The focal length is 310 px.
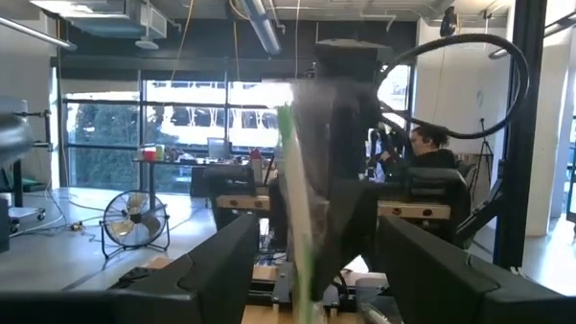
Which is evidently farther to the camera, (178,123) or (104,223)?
(178,123)

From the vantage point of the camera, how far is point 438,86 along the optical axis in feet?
13.623

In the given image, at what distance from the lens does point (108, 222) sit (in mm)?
3026

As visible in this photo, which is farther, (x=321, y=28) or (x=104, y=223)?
(x=321, y=28)

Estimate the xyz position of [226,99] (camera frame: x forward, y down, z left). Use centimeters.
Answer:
(459.2, -91.8, 89.8)

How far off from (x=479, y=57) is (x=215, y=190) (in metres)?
4.779

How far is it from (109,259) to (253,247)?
330.3 cm

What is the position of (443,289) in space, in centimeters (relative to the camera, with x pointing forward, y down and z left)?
(6.8, 2.9, -3.5)

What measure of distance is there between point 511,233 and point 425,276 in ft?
1.915

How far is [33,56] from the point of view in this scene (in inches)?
173.43

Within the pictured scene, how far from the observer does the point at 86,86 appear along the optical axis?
4.759 meters

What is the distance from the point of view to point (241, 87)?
15.008ft

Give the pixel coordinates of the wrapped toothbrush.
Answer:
(297, 214)

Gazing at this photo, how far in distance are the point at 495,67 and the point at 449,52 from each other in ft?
2.024

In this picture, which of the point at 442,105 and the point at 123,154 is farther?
the point at 123,154

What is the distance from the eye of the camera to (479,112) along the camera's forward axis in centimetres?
405.3

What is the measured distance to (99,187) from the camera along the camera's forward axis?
15.748ft

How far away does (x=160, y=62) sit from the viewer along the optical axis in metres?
4.649
